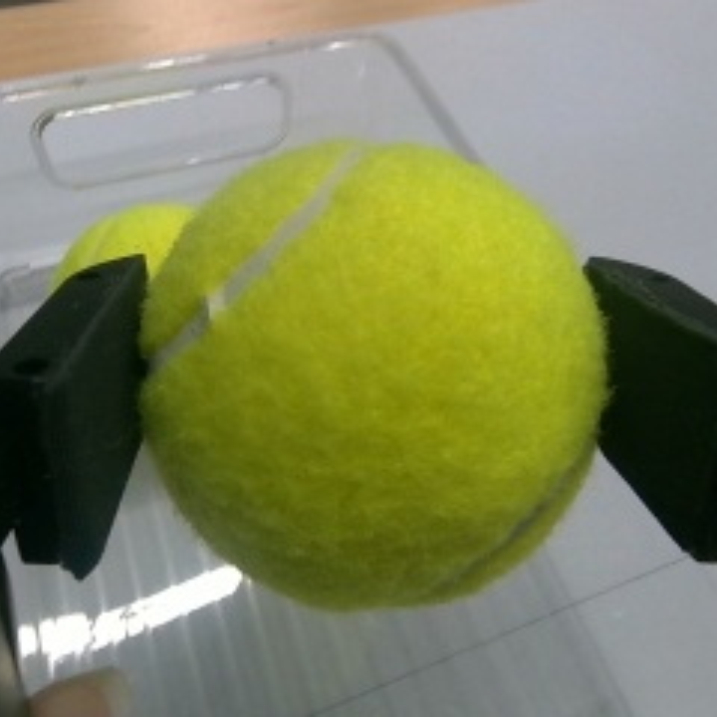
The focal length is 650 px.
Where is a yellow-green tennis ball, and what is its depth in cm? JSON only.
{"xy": [371, 333], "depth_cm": 7.9}
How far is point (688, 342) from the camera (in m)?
0.084
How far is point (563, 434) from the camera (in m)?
0.086
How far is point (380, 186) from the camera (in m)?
0.084
